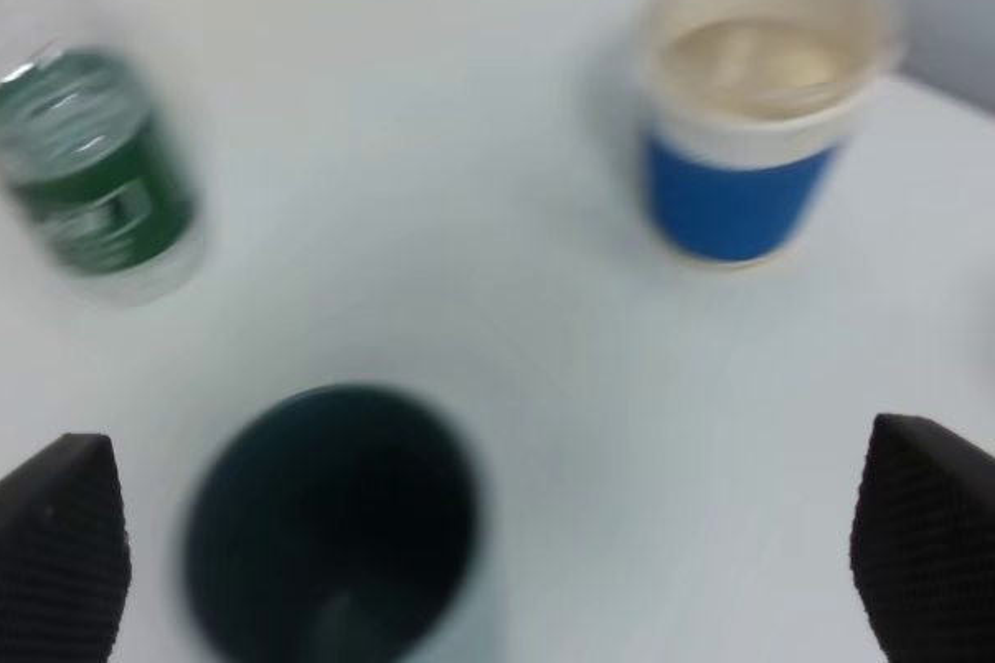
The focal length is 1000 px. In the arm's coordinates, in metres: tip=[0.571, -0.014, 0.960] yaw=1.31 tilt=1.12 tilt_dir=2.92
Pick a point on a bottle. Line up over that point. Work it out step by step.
Bottle: pixel (84, 169)
Where the gripper would land: below the picture
Offset right in the picture: about -0.132 m
Offset up in the picture: about 0.191 m
Picture right, in the arm's axes = (cos(yaw), sin(yaw)) = (cos(1.31), sin(1.31)) = (0.258, 0.966)
Picture up, in the arm's axes = (-sin(yaw), cos(yaw)) = (-0.966, 0.258)
Move = offset right * picture right + offset up * picture up = -0.132 * (0.258, 0.966) + 0.191 * (-0.966, 0.258) = (-0.219, -0.078) m
Target = tip + move = (0.571, -0.014) + (-0.219, -0.078) = (0.352, -0.092) m
Length of the move = sqrt((-0.219)^2 + (-0.078)^2) = 0.232 m
Lined up to begin with (within 0.02 m)? 0.232 >= 0.02, so no
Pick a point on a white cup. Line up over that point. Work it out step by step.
White cup: pixel (756, 103)
Where the gripper would land: below the picture
Offset right in the picture: about 0.086 m
Offset up in the picture: about 0.186 m
Picture right, in the arm's axes = (cos(yaw), sin(yaw)) = (cos(1.31), sin(1.31)) = (0.258, 0.966)
Picture up, in the arm's axes = (-sin(yaw), cos(yaw)) = (-0.966, 0.258)
Move = offset right * picture right + offset up * picture up = 0.086 * (0.258, 0.966) + 0.186 * (-0.966, 0.258) = (-0.157, 0.131) m
Target = tip + move = (0.571, -0.014) + (-0.157, 0.131) = (0.414, 0.117) m
Length of the move = sqrt((-0.157)^2 + 0.131^2) = 0.204 m
Lined up to begin with (within 0.02 m)? 0.204 >= 0.02, so no
